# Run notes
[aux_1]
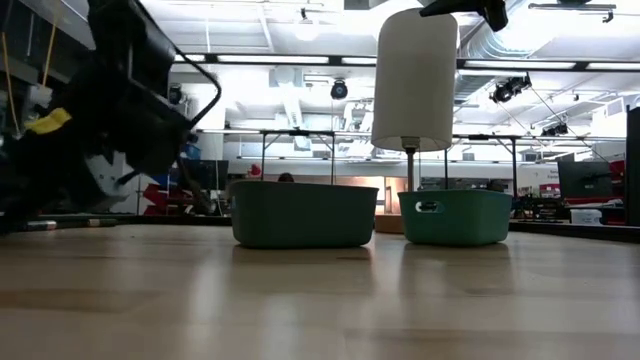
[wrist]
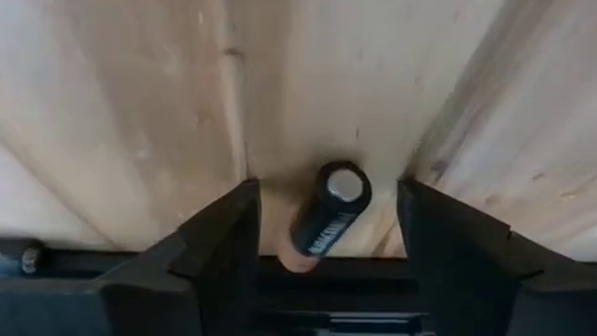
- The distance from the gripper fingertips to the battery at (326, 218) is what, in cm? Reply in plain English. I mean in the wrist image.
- Close to 0.8 centimetres.
